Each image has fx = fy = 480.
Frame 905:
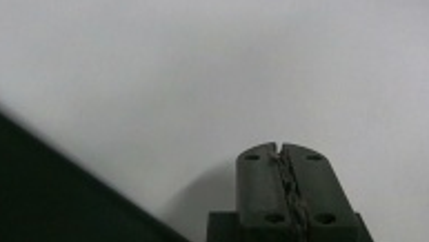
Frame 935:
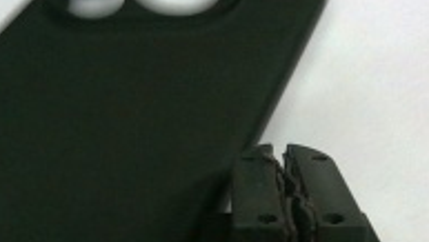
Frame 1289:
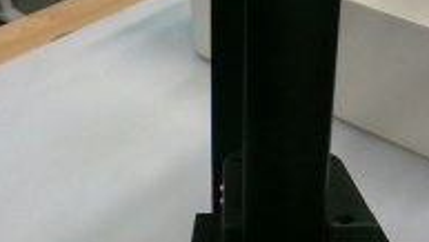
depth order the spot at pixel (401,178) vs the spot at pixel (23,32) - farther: the spot at pixel (23,32)
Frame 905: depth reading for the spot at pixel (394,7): 14.6 centimeters
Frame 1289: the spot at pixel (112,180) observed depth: 31.3 centimeters
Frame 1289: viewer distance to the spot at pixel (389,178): 31.7 centimeters
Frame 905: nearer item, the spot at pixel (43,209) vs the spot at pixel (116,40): the spot at pixel (43,209)
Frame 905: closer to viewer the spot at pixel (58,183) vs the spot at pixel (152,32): the spot at pixel (58,183)
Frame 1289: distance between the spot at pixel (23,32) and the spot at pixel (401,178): 39.4 centimeters
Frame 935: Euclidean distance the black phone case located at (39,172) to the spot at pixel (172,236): 3.2 centimeters
